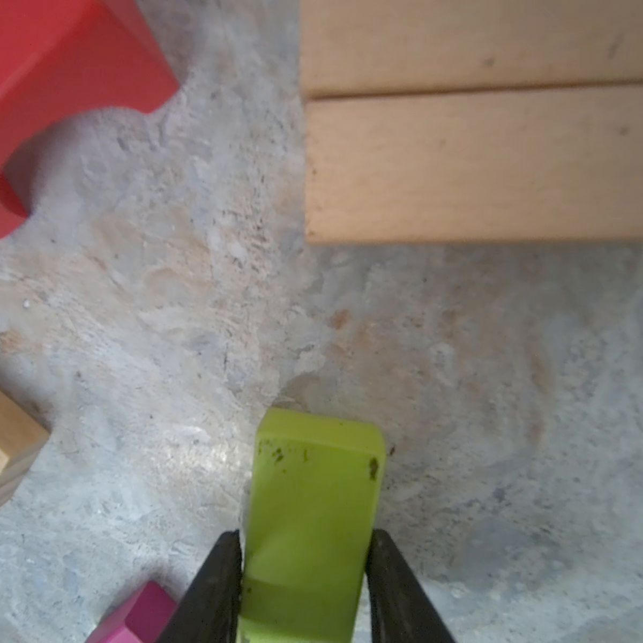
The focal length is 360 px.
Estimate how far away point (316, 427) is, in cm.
8.7
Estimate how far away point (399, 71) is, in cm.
6.6
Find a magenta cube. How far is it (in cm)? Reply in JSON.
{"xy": [137, 621], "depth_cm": 10.2}
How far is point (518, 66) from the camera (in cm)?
6.3
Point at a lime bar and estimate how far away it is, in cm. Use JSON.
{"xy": [319, 461], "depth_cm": 8.2}
